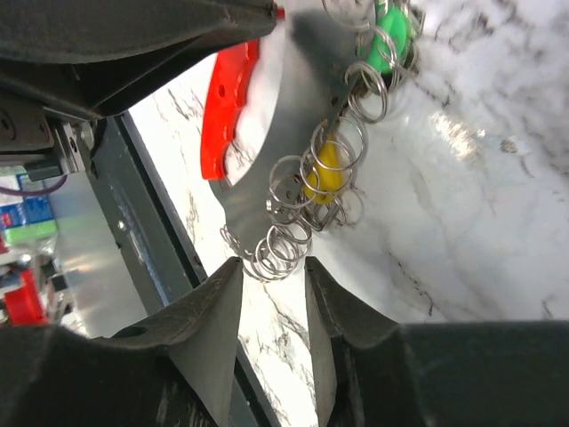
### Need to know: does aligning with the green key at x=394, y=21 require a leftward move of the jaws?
no

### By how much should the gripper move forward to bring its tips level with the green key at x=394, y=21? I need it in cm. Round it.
5 centimeters

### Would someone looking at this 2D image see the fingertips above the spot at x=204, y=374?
yes

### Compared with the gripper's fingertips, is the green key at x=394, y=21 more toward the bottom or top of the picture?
top

